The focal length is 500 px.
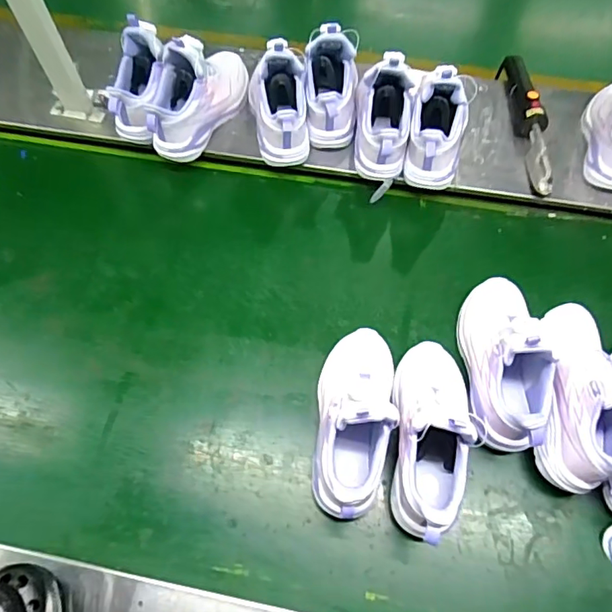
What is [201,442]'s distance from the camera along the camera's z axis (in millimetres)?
606

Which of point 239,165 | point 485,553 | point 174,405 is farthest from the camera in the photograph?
point 239,165

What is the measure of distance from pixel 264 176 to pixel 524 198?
1.291 ft

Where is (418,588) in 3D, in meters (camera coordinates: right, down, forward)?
(0.120, 0.301, 0.536)

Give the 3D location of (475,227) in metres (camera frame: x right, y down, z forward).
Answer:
(0.250, -0.116, 0.742)

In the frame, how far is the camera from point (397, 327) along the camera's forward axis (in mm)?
670

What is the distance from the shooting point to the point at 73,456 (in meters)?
0.601

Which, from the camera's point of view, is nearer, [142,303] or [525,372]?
[525,372]

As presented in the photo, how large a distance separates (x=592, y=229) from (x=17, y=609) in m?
0.825

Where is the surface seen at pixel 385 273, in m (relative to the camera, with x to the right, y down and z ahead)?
(0.113, -0.046, 0.715)

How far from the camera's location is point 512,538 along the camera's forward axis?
0.561 meters

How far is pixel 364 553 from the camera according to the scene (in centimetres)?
55.3

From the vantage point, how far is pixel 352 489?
0.495 metres

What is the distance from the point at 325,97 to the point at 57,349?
1.626ft

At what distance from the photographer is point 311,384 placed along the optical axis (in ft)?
2.065

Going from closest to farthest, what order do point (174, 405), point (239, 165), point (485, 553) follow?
1. point (485, 553)
2. point (174, 405)
3. point (239, 165)

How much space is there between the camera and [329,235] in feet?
2.442

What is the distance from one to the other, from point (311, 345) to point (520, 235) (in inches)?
14.12

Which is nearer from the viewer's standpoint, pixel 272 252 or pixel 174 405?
pixel 174 405

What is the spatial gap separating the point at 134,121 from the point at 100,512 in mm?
530

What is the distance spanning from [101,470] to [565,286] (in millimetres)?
663

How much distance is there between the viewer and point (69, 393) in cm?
63.7

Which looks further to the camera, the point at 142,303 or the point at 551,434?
the point at 142,303
